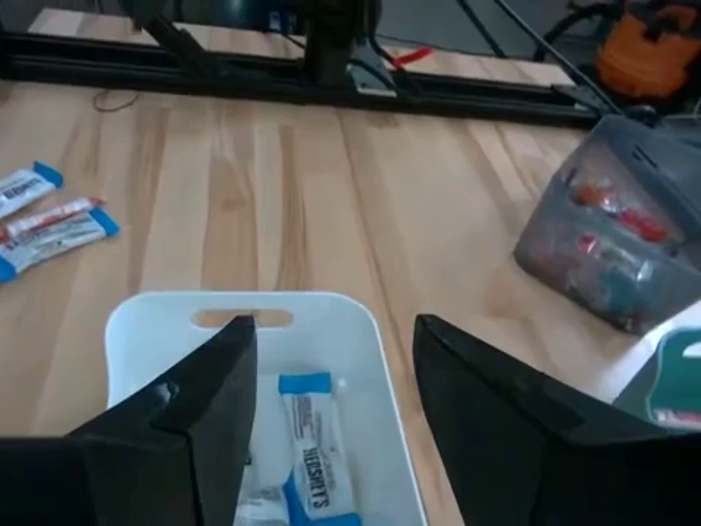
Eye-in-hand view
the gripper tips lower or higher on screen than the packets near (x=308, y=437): higher
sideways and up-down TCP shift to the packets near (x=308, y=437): 0 inches to the left and 5 inches down
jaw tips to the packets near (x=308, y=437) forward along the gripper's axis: 5 inches
